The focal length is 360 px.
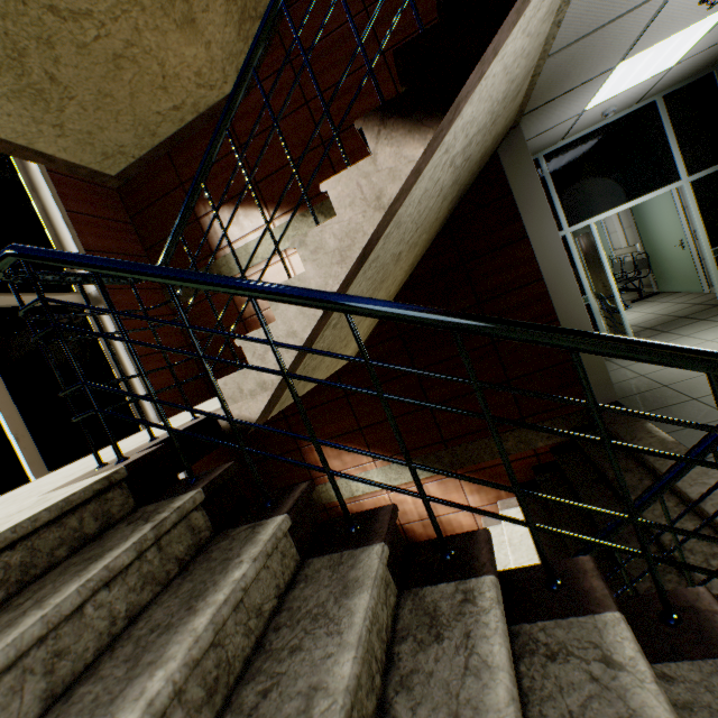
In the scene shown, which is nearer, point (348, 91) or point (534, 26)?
point (534, 26)

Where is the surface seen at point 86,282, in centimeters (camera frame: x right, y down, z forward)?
(-146, -41, 193)

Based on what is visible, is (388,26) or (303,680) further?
(388,26)

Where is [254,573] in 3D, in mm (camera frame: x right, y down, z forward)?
(-290, 593, 991)

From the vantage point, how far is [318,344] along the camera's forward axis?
233 centimetres

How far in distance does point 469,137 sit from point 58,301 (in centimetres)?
243

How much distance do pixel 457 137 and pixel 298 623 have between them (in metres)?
2.36

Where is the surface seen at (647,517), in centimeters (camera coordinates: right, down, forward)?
(209, 115, 259)

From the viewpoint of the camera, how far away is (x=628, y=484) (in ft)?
9.82

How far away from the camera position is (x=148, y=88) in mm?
3781

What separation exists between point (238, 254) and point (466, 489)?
14.4 feet

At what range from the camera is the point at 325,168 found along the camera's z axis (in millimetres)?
4406

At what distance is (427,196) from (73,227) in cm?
433

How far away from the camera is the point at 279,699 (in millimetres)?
767

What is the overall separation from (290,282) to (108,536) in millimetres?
1334

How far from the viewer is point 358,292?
238 centimetres

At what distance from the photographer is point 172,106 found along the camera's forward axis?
413 cm

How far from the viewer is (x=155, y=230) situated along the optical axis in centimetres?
513

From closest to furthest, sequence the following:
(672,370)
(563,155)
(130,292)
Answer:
1. (672,370)
2. (130,292)
3. (563,155)

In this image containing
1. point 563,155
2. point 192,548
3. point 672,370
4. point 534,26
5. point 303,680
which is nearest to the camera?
point 303,680

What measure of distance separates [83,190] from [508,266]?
17.7ft

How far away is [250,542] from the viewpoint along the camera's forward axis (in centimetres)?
113

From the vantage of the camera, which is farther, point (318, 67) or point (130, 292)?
point (130, 292)
